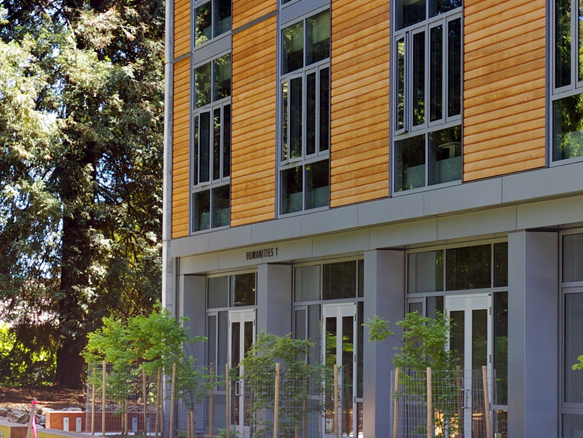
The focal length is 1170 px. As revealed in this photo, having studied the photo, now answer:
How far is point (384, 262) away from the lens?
21.0 m

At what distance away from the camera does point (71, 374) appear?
39.8m

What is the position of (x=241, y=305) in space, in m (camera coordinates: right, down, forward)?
(-1.13, 1.93, 26.22)

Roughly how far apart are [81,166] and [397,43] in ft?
59.2

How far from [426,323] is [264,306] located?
23.0 feet

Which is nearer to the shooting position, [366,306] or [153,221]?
[366,306]

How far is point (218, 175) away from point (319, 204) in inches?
174

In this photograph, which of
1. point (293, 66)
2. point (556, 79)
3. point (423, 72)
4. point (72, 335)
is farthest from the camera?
point (72, 335)

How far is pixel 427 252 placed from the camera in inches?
814

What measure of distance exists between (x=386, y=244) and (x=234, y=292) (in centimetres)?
674

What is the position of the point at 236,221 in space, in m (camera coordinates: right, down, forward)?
(-1.17, 0.06, 24.99)

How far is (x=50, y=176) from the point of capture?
3615 centimetres

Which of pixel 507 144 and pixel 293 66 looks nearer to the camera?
pixel 507 144

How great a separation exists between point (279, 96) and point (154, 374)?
6184 mm

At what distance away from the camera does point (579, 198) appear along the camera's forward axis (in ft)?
54.0

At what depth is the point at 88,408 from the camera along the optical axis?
2529 centimetres

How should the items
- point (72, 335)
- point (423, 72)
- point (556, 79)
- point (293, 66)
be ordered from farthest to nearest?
point (72, 335)
point (293, 66)
point (423, 72)
point (556, 79)

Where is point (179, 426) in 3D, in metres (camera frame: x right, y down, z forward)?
(-2.54, 4.71, 26.51)

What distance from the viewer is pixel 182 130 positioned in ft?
91.0

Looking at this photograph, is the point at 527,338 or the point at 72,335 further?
the point at 72,335

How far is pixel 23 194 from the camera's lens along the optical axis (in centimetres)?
3416

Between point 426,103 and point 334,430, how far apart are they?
6.38 metres

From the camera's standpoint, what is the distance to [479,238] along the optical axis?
19.2 m
